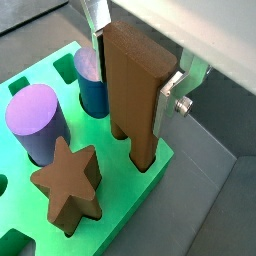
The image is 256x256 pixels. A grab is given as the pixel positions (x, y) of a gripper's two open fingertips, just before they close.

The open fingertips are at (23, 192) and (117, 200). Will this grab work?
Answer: Yes

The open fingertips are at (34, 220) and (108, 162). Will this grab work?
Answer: Yes

